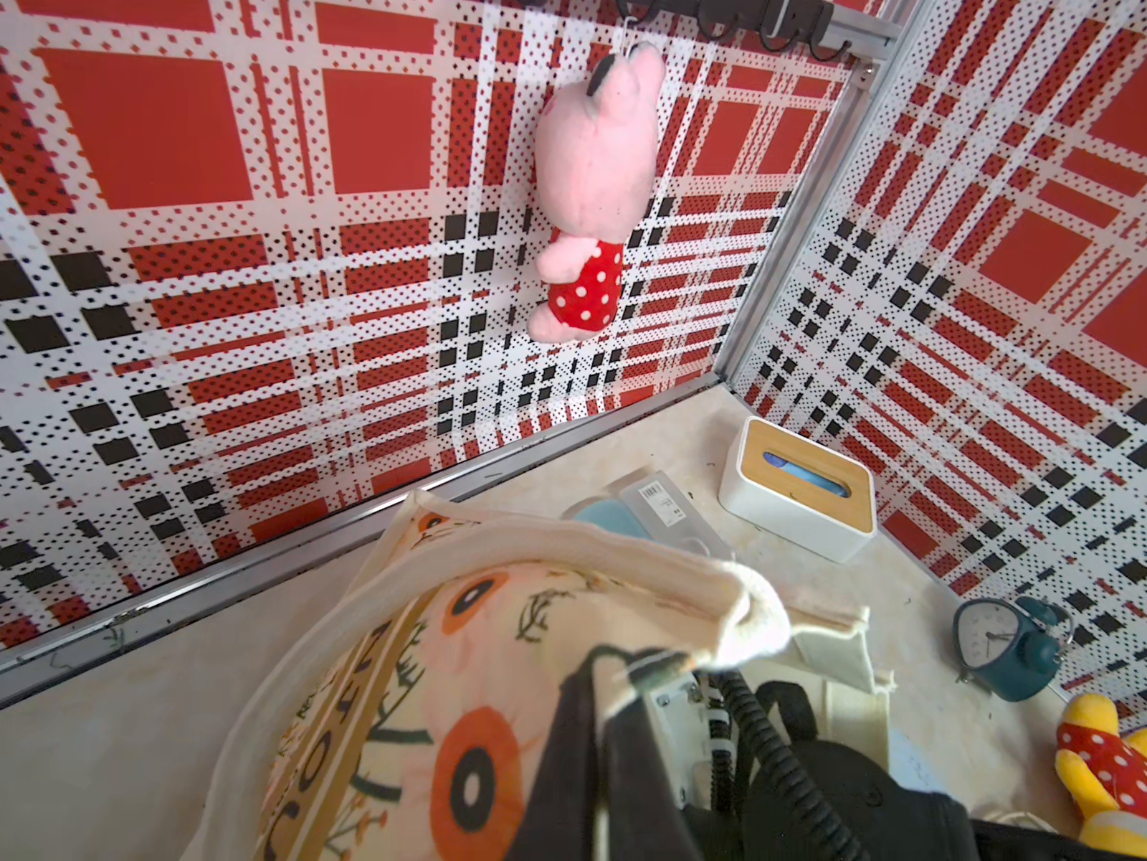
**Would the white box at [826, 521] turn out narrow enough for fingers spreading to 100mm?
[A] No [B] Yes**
[A]

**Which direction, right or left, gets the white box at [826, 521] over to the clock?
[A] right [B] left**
[A]

